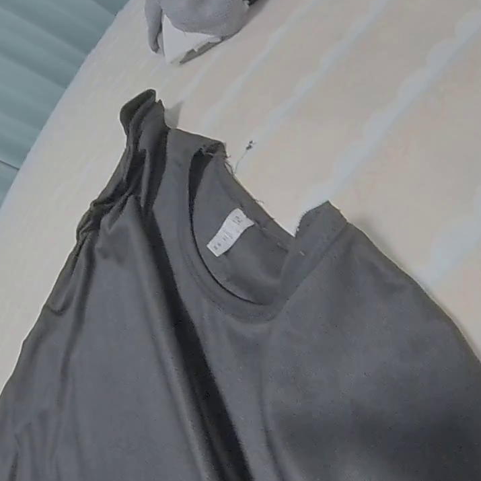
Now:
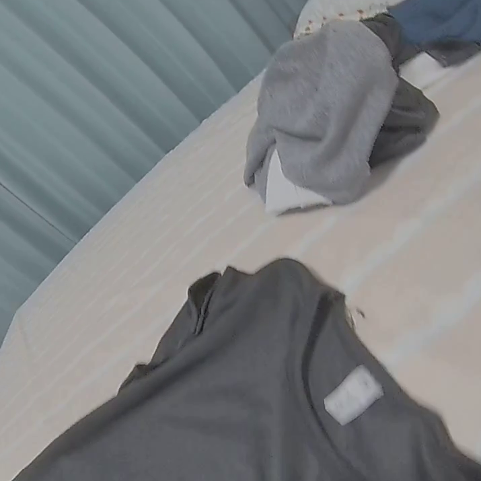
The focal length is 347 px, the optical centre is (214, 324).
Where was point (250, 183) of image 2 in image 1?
[156, 48]
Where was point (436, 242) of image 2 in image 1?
[297, 38]
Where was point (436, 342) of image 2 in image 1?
[295, 106]
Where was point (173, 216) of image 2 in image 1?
[98, 103]
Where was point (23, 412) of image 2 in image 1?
[4, 319]
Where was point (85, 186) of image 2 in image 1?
[17, 109]
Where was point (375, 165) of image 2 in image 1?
out of view
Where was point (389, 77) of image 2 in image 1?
out of view
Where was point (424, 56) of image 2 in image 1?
out of view
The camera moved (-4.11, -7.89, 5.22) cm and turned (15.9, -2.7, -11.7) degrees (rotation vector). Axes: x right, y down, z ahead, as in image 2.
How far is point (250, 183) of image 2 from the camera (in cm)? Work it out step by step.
In image 1: (156, 48)
Lens distortion: too large to triangulate
Depth ~ 45.3 cm
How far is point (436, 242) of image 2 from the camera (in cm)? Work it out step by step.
In image 1: (297, 38)
Lens distortion: too large to triangulate
Depth ~ 21.3 cm
